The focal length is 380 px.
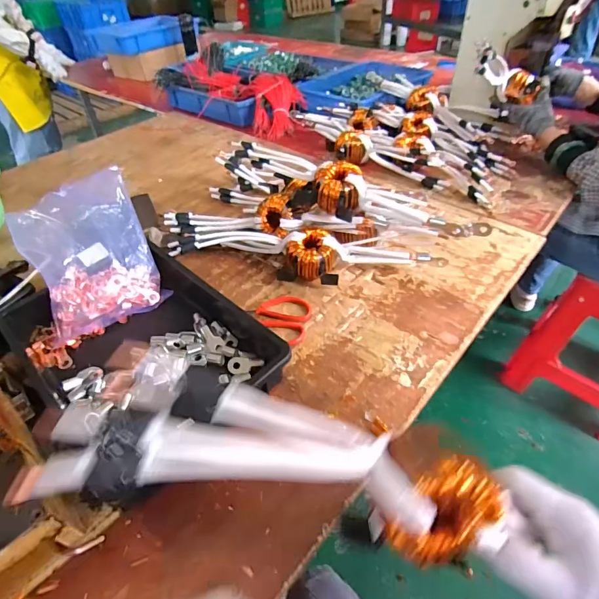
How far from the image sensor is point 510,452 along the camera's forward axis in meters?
1.145

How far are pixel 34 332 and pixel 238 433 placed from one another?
0.476 metres

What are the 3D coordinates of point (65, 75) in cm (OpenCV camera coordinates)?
(-116.9, -112.3, 188.0)

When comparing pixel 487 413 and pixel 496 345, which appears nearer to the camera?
pixel 487 413

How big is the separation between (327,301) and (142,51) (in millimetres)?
1635

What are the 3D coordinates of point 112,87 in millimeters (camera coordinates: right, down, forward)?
(-982, -1113, 1972)

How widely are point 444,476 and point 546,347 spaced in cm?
116.5

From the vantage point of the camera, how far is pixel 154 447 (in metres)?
0.235

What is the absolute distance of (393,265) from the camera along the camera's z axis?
66.3cm

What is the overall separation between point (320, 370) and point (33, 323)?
450 mm

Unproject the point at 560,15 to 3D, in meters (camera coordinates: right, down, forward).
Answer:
(0.658, -0.718, 0.949)

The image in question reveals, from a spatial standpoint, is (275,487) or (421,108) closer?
(275,487)

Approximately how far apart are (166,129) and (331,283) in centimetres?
91.8

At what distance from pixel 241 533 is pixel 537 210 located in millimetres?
785

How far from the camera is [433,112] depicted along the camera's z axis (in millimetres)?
1038

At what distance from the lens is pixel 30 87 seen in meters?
1.846

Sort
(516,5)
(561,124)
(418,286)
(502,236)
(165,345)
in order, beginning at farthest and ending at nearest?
(561,124)
(516,5)
(502,236)
(418,286)
(165,345)

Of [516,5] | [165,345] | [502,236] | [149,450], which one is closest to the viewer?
[149,450]

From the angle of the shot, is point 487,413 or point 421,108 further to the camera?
point 487,413

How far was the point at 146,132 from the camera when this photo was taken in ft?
3.942

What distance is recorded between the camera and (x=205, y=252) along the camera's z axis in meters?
0.712

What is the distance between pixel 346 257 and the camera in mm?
631

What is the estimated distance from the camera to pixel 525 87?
2.892 ft
